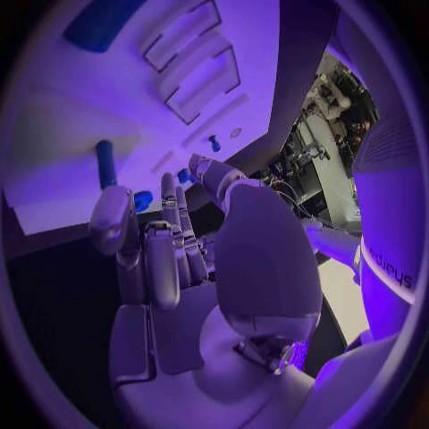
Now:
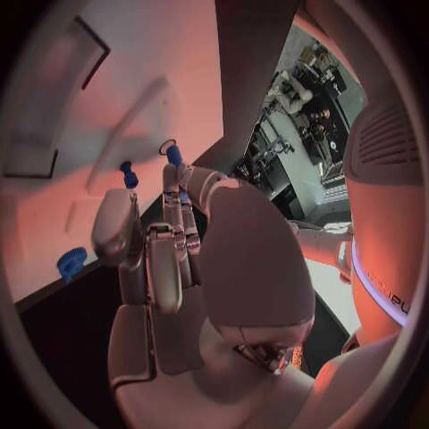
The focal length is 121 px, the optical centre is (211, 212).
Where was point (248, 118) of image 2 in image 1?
[286, 121]
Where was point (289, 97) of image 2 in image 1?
[327, 102]
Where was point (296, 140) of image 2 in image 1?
[332, 148]
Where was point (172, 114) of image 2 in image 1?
[243, 114]
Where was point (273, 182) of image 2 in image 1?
[305, 186]
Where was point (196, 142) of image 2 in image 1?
[249, 134]
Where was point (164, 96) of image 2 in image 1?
[243, 103]
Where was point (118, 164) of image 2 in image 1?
[207, 135]
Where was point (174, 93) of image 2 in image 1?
[247, 103]
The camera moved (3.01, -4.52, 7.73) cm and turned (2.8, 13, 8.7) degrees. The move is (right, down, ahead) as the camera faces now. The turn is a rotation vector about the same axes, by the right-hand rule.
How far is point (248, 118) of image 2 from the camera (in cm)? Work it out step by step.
Match in image 1: (286, 121)
Lens distortion: too large to triangulate
Estimated depth ≈ 22.7 cm
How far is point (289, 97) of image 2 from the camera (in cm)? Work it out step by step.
Match in image 1: (327, 102)
Lens distortion: too large to triangulate
Estimated depth ≈ 149.1 cm
